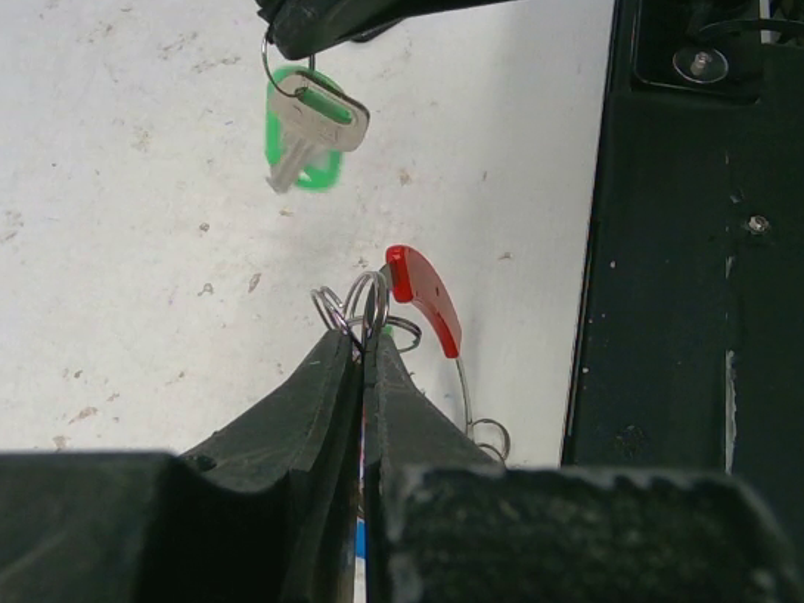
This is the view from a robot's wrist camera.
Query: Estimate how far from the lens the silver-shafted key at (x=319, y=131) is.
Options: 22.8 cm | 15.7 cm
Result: 15.7 cm
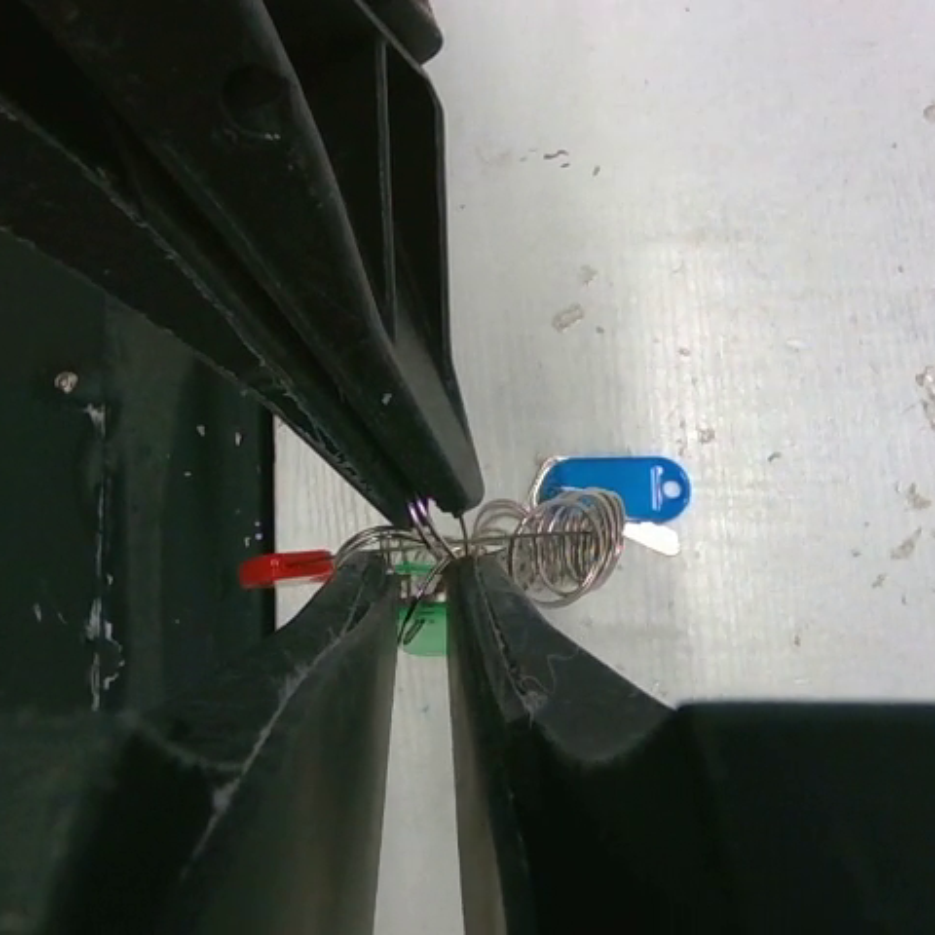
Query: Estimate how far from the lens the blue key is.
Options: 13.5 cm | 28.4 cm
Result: 28.4 cm
